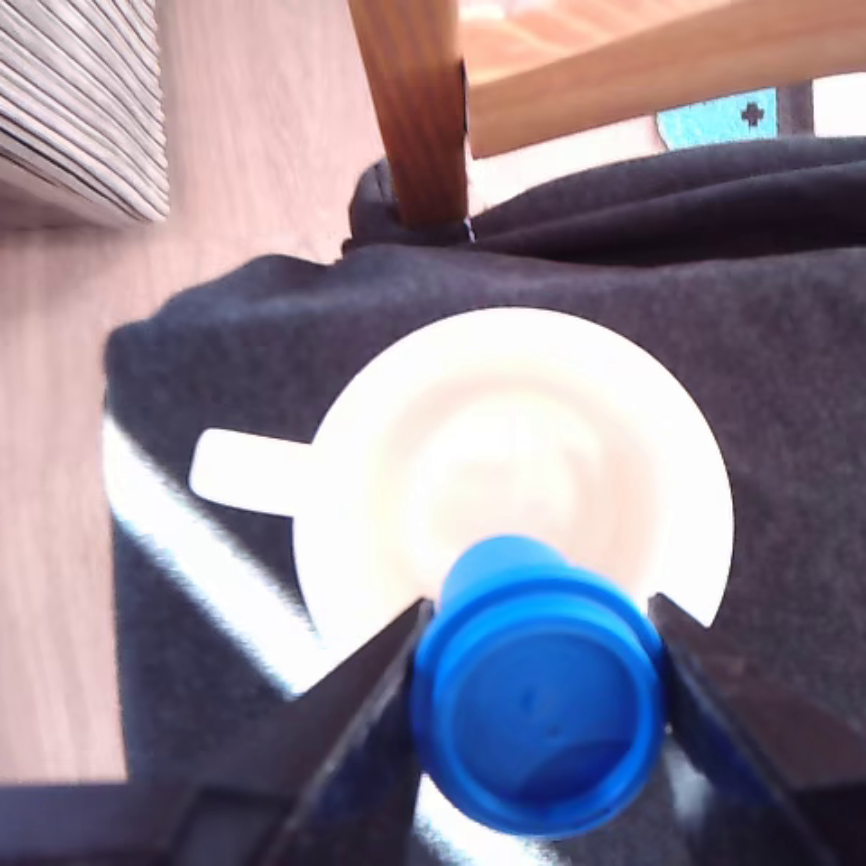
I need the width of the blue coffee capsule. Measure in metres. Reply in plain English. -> The blue coffee capsule measures 0.032 metres across.
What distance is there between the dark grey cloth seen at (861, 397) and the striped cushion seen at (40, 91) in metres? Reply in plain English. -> Measured point to point, the dark grey cloth and the striped cushion are 0.596 metres apart.
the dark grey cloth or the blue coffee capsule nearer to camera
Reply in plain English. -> Measured from the camera, the closer of the dark grey cloth and the blue coffee capsule is the blue coffee capsule.
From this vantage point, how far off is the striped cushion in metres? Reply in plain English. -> The distance between the lens and the striped cushion is 0.578 metres.
